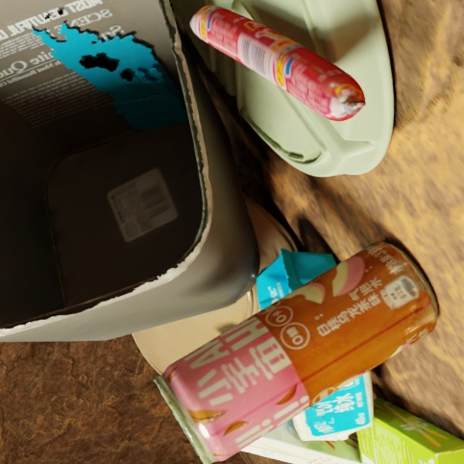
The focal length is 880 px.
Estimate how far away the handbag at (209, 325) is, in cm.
73.3
